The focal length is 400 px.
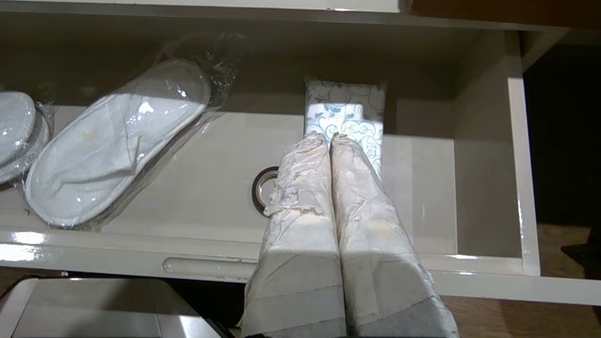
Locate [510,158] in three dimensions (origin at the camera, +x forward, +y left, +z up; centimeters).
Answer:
(39.1, -20.6, 1.0)

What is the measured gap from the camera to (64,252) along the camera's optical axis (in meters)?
0.333

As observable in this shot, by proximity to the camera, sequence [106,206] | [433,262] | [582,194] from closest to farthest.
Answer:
[433,262], [106,206], [582,194]

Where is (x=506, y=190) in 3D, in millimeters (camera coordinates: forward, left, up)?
(395, -204, -21)

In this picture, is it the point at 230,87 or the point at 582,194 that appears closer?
the point at 230,87

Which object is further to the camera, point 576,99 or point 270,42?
point 576,99

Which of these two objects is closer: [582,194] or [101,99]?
[101,99]

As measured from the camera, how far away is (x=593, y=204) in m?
0.923

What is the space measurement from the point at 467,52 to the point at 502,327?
64.9 centimetres

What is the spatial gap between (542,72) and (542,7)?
2.634 feet

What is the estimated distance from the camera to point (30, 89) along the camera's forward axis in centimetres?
55.0

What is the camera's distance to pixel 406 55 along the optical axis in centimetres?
52.2

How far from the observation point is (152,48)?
1.773 feet

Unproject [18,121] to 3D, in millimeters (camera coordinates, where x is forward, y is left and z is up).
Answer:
(498, 359, 60)

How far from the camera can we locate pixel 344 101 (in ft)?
1.672

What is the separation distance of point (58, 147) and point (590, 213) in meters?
1.069

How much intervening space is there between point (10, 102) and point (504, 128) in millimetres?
594

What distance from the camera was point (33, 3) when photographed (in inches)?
14.23

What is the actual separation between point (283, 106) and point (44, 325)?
0.500m

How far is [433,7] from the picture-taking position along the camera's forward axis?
0.335m

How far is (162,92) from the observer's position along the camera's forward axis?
52.0 cm

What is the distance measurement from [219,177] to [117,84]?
197 millimetres

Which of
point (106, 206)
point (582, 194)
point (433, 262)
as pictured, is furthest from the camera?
point (582, 194)
